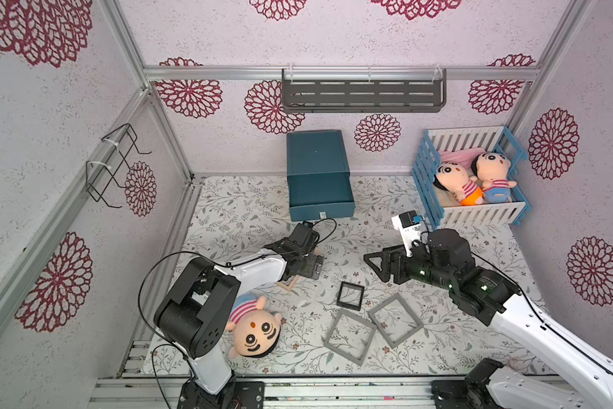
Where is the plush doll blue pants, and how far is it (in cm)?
(492, 168), 104.5 cm
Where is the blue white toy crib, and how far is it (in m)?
(462, 175), 1.038 m
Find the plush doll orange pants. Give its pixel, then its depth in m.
(452, 177), 1.049 m
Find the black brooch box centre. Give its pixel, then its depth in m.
(350, 295), 0.930 m
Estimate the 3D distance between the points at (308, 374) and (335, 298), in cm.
21.0
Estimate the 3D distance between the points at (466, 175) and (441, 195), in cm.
10.4
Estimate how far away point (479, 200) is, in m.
1.029
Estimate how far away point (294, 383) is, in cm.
78.7
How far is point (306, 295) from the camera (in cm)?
92.8
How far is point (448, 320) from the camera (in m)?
0.879
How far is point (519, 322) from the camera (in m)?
0.489
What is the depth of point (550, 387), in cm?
54.9
